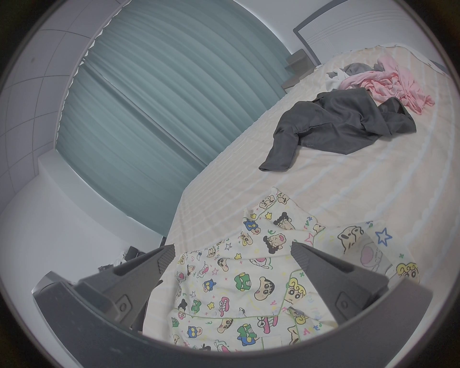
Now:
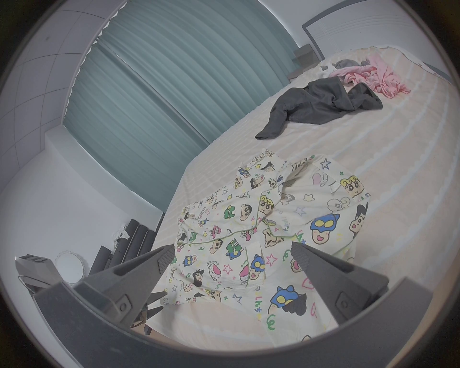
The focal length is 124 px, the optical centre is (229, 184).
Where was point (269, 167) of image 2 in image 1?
[285, 221]
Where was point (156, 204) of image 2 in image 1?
[156, 229]
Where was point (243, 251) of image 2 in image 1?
[258, 340]
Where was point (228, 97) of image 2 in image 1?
[222, 114]
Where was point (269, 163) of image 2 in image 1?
[285, 214]
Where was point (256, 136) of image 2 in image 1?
[261, 167]
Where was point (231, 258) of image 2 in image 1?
[243, 344]
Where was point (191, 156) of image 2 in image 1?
[188, 179]
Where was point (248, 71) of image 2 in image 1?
[240, 85]
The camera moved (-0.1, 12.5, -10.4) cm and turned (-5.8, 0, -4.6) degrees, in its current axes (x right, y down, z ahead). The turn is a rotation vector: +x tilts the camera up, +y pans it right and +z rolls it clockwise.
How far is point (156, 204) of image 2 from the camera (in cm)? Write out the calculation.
Same point in image 1: (156, 229)
Lens distortion: too large to triangulate
Depth ≈ 216.7 cm
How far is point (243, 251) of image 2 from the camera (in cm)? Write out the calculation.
Same point in image 1: (258, 340)
Lens distortion: too large to triangulate
Depth ≈ 25.1 cm
